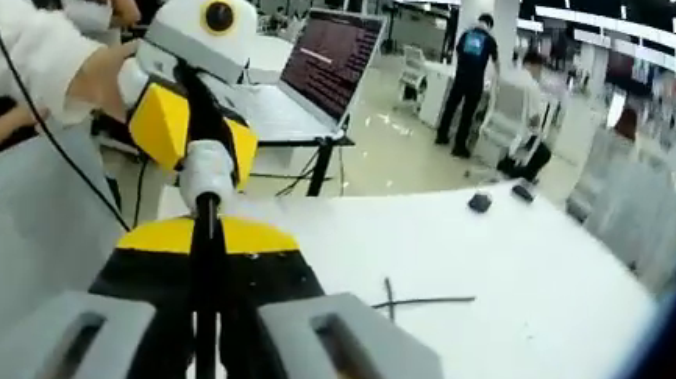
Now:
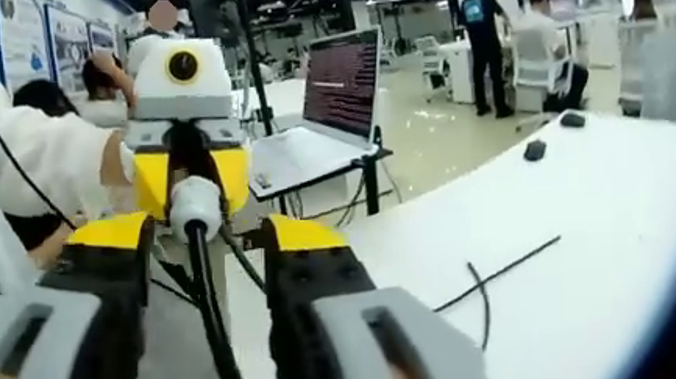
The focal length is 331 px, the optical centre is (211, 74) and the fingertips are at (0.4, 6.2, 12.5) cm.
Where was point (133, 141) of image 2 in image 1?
[146, 65]
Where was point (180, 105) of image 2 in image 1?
[195, 50]
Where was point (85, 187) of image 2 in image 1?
[44, 87]
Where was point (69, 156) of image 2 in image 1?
[41, 52]
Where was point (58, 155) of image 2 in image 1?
[31, 47]
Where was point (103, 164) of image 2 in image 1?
[78, 74]
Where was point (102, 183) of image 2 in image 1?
[67, 91]
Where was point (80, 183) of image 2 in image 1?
[41, 81]
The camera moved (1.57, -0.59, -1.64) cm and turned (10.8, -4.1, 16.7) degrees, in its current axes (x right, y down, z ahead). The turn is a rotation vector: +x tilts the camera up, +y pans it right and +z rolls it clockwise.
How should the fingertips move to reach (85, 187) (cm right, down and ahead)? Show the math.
In image 1: (44, 87)
Lens distortion: too large to triangulate
Depth by eye ~ 32.3 cm
Right of the camera ~ -13.7 cm
Down from the camera ~ 12.3 cm
Offset = (right, down, depth) - fingertips = (-13.7, 12.3, 32.3) - (0.4, 6.2, 12.5) = (-14.1, 6.1, 19.8) cm
Between the fingers? no
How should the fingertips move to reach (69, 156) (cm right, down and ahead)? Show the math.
In image 1: (41, 52)
Lens distortion: too large to triangulate
Depth by eye ~ 33.1 cm
Right of the camera ~ -15.6 cm
Down from the camera ~ 9.1 cm
Offset = (right, down, depth) - fingertips = (-15.6, 9.1, 33.1) - (0.4, 6.2, 12.5) = (-16.0, 2.9, 20.6) cm
Between the fingers? no
